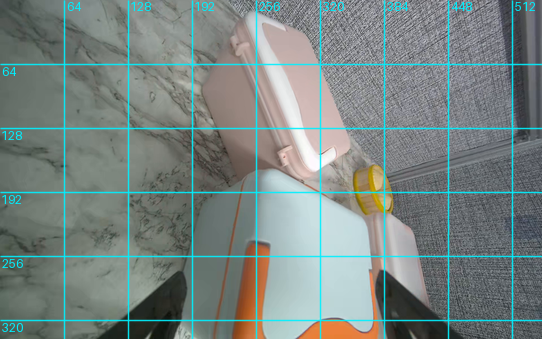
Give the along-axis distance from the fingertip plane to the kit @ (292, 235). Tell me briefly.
That'd be 0.070 m.
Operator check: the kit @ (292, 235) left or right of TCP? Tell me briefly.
Right!
